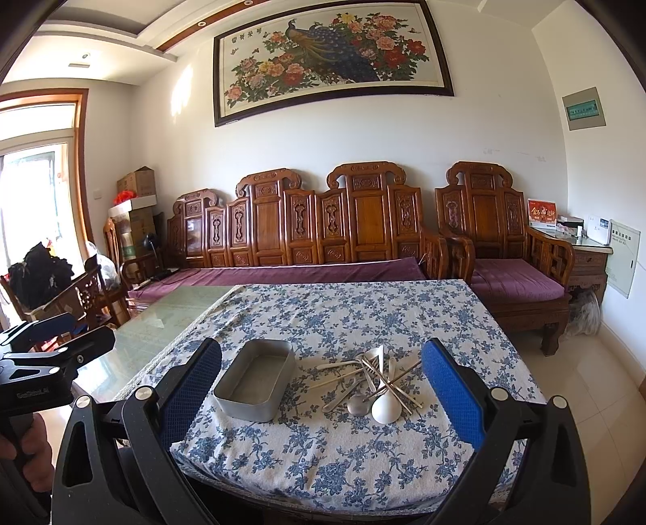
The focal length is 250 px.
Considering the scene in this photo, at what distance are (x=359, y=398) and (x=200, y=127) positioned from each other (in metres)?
2.214

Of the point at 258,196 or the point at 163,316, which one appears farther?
the point at 258,196

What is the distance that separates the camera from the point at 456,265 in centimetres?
114.7

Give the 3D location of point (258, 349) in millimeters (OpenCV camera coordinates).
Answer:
(-160, 195, 594)

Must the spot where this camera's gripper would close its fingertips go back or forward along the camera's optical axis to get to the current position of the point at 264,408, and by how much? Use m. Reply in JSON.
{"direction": "forward", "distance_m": 0.260}

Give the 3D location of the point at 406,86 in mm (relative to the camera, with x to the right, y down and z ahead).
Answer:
(579, -1270, 1269)

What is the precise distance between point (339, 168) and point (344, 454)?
5.184 ft

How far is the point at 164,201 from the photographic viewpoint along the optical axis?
1968 millimetres

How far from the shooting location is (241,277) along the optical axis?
5.116 ft

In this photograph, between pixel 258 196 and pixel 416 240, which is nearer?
pixel 416 240

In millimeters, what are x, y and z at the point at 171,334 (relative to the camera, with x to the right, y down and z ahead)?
(-516, 213, 726)

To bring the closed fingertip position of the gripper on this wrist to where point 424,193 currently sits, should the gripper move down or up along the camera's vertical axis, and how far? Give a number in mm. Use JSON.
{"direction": "up", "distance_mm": 571}

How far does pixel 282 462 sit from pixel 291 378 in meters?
0.217

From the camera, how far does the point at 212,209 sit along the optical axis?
6.031 ft

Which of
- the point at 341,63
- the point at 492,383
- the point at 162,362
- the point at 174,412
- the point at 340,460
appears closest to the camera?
the point at 174,412

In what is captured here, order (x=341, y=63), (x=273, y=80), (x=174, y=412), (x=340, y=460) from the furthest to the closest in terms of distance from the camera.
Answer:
1. (x=273, y=80)
2. (x=341, y=63)
3. (x=340, y=460)
4. (x=174, y=412)

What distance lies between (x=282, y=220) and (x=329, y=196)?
36.9 centimetres

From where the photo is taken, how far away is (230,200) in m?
1.834

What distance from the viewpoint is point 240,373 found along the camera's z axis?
0.522 m

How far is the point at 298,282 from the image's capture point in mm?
1363

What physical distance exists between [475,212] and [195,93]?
2.444 metres

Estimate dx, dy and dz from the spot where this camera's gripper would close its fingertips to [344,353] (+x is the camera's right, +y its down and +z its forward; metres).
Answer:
(0.055, 0.162, 0.458)

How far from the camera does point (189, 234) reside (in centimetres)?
192.2

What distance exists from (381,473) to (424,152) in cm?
170.7

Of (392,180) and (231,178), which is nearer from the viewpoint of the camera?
(392,180)

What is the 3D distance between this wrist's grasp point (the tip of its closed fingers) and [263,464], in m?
0.343

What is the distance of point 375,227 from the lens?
1.566 meters
